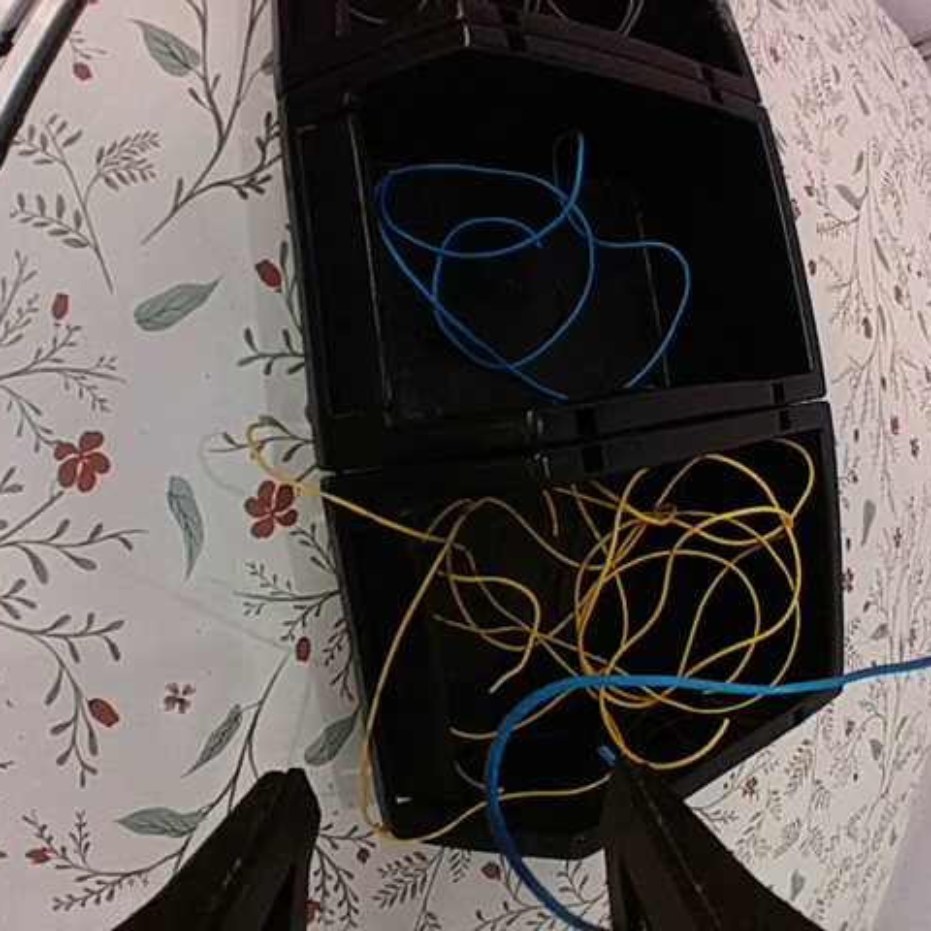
Tell me whether the jaws would still fall short of the black tray at (x=683, y=165) once pushed 50 centimeters along their axis. Write 1 for yes and 0 for no. Answer: 0
The black tray at (x=683, y=165), relative to the gripper: left side or right side? Answer: Right.
Need the vertical delta between the gripper's pointing axis and the black tray at (x=683, y=165) in gripper coordinates. Use cm. Answer: 9.4 centimeters up.
